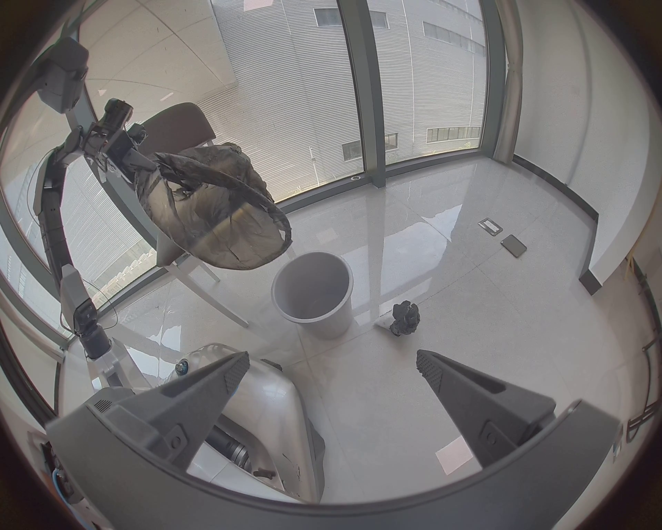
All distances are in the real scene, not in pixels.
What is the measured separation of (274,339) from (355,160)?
1.193 meters

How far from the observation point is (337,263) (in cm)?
52.3

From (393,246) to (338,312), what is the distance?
1.706ft

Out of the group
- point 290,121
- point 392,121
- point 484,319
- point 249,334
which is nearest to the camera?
point 484,319

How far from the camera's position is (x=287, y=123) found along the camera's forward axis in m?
0.827

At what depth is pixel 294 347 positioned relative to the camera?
0.603 metres

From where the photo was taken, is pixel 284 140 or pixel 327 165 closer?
pixel 284 140

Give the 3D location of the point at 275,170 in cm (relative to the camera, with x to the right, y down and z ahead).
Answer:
(-34.4, -58.4, 99.6)

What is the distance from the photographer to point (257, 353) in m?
0.607

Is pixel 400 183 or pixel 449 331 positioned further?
pixel 400 183

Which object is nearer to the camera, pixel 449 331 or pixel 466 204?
pixel 449 331

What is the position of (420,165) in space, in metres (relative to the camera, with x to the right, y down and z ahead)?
(0.713, -0.799, 1.223)

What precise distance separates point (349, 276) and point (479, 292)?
0.563 meters

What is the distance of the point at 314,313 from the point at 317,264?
214 mm

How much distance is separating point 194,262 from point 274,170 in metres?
0.806

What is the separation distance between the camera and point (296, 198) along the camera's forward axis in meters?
1.132

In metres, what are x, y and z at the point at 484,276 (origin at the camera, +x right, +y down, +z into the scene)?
(0.654, 0.046, 0.615)

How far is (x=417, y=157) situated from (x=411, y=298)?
49.72 inches

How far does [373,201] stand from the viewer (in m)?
1.061

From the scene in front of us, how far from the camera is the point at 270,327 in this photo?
666 mm

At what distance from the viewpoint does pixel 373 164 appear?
106.0 cm

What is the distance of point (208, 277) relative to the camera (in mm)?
914

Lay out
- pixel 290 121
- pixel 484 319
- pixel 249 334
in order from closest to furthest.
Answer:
pixel 484 319 → pixel 249 334 → pixel 290 121
